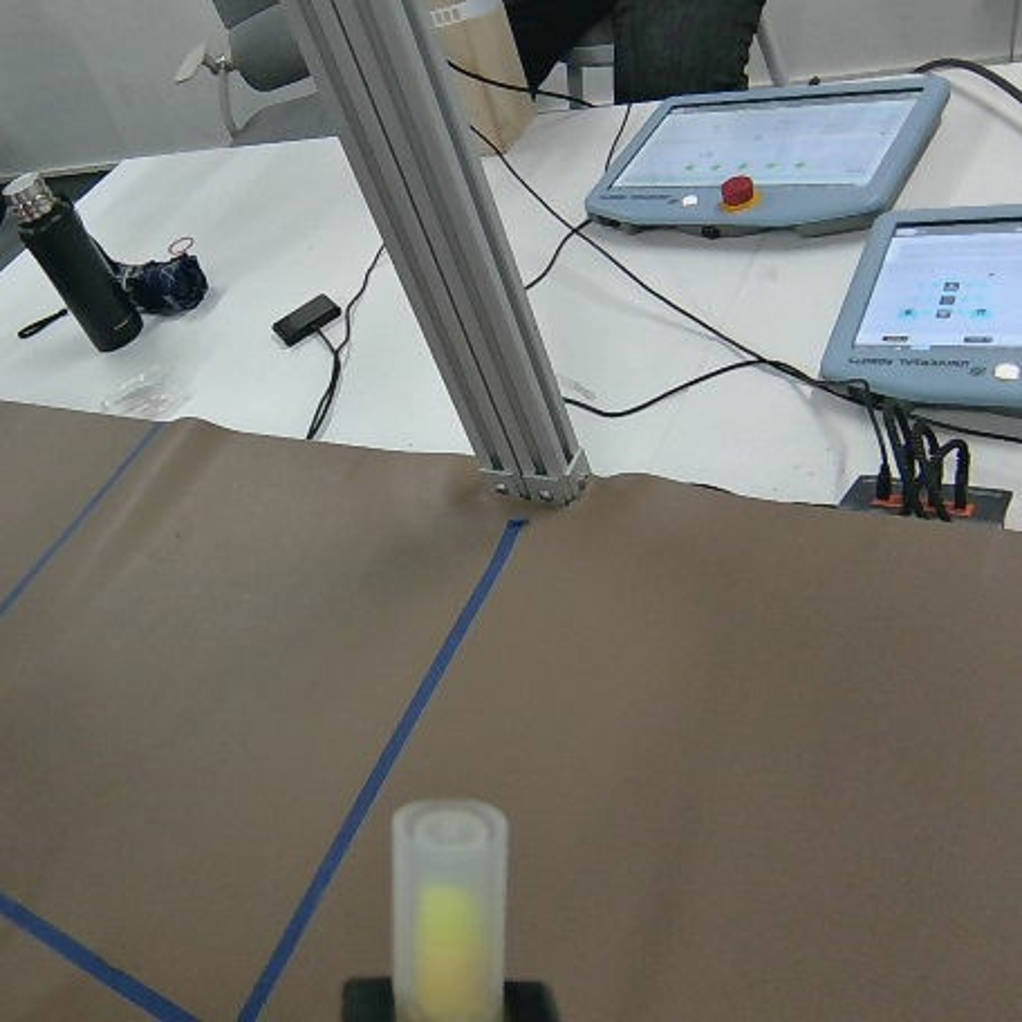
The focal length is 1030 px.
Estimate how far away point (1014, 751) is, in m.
0.46
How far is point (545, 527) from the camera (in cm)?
67.0
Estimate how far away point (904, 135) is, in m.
0.95
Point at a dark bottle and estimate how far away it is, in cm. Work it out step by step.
Pixel: (57, 238)
Edge pixels: (17, 178), (127, 342)
Apparent size = √((127 − 17)² + (342 − 178)²) = 197 px
Actual size ≈ 23.2 cm
Distance = focal length × actual size / apparent size = 1030 × 23.2 / 197 = 121.3 cm
